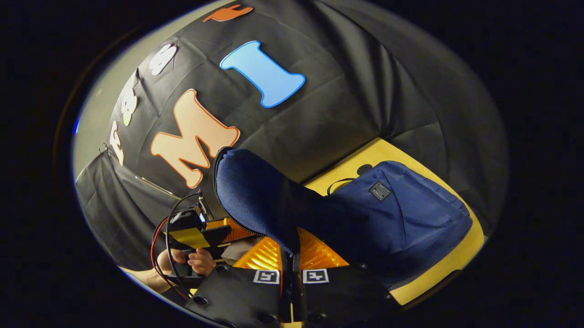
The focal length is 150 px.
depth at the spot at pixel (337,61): 33.3 cm
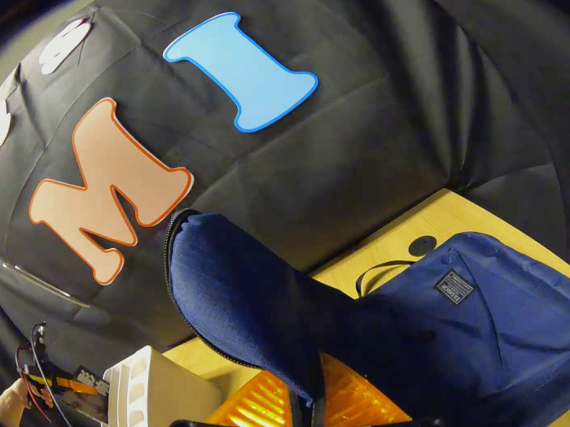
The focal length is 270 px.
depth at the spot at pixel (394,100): 40.1 cm
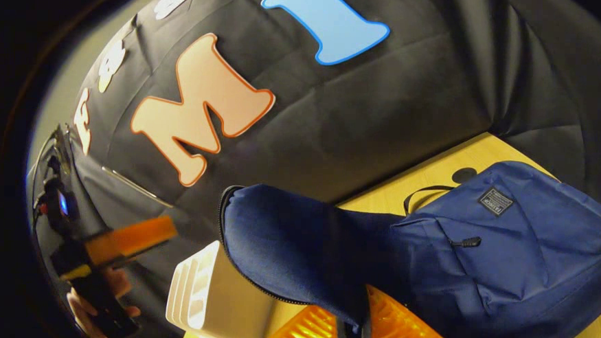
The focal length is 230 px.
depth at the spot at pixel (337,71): 39.6 cm
